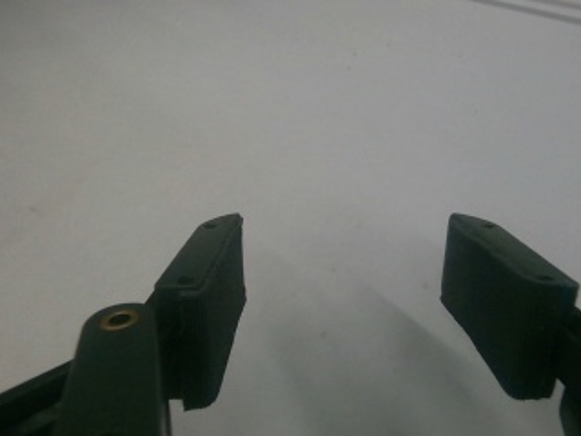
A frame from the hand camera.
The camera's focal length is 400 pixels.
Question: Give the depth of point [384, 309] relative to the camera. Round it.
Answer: 0.12 metres

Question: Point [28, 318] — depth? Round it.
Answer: 0.13 metres

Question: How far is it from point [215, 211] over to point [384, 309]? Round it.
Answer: 0.07 metres

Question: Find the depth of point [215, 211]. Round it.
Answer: 0.15 metres

